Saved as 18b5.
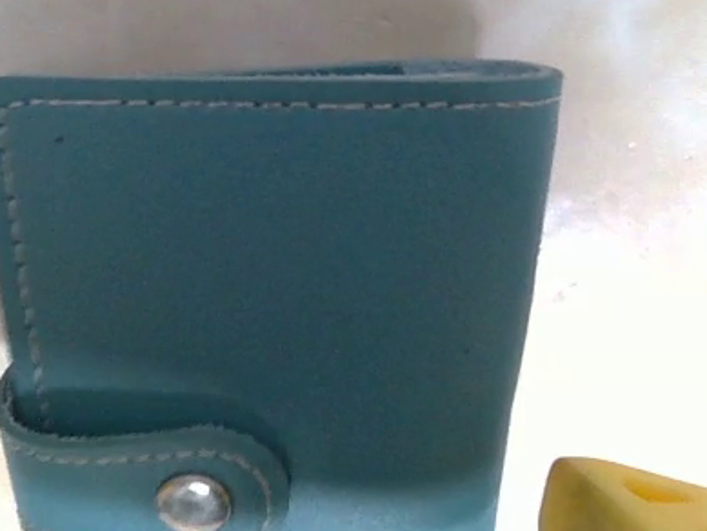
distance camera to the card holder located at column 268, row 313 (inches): 3
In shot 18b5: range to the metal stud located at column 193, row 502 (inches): 3
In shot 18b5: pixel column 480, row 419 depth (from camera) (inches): 3
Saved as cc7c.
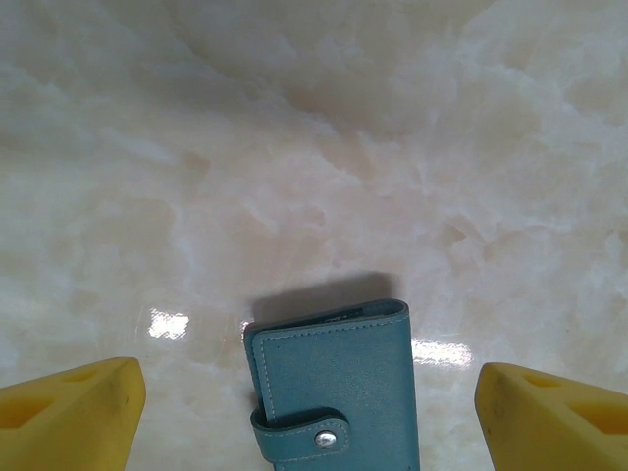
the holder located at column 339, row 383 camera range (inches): 7
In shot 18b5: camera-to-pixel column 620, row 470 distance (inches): 4
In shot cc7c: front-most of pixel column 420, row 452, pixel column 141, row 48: pixel column 141, row 48
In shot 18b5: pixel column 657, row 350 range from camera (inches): 5
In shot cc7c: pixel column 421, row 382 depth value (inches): 8
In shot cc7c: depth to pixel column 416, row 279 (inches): 7
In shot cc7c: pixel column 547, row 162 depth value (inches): 7
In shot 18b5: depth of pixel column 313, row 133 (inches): 3
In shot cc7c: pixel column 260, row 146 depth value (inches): 6
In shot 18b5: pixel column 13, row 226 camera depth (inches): 3
